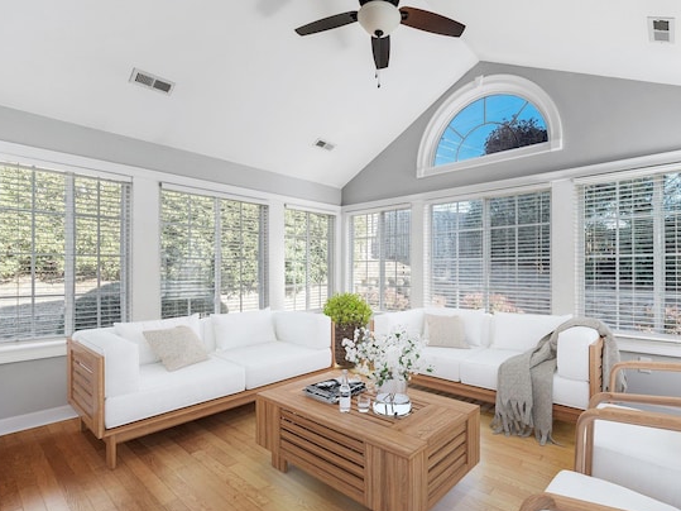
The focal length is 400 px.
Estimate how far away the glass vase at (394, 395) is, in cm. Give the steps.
Edge pixels: (372, 406), (411, 406)
True size: about 24.1 cm
Size in the image = 411 - 372 = 39 px
Depth = focal length * true size / size in the image = 400 * 24.1 / 39 = 247.2 cm
